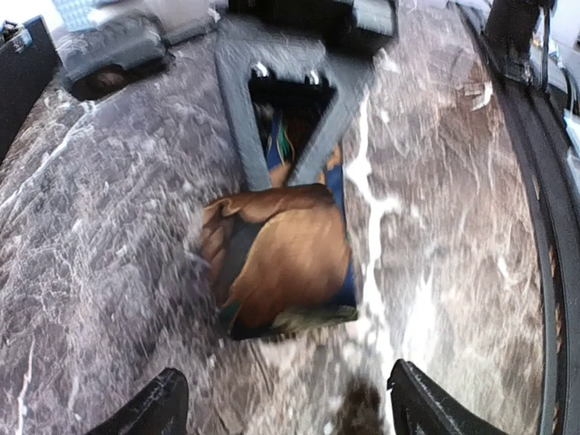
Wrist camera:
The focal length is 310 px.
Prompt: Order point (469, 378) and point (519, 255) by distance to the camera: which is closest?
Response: point (469, 378)

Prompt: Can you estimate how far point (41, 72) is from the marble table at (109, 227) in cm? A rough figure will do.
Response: approx. 26 centimeters

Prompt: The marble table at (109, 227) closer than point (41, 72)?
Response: yes

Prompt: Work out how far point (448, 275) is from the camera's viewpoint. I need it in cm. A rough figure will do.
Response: approx. 13 centimeters

